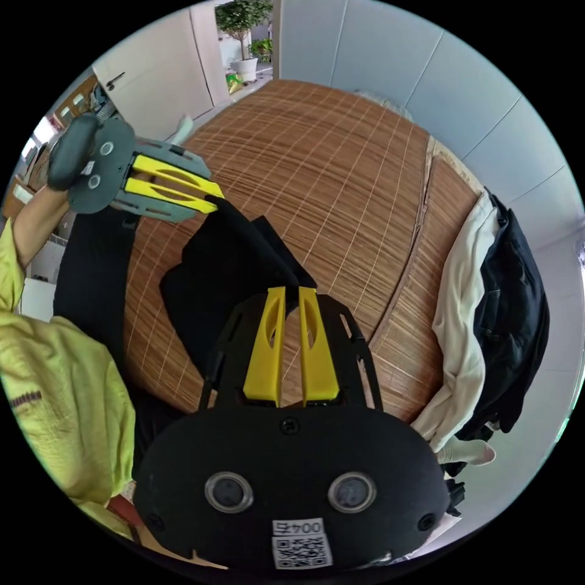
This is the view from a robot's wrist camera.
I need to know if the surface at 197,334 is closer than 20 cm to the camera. No.
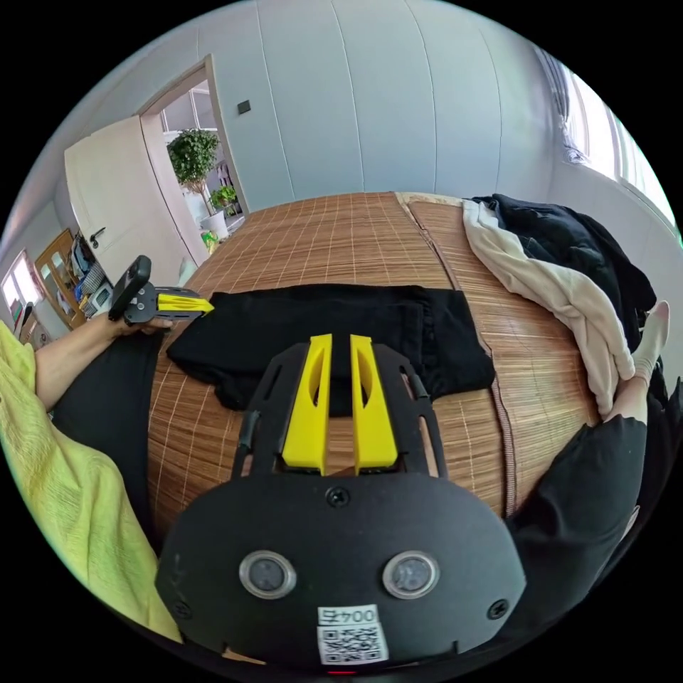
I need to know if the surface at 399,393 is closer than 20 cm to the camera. Yes.
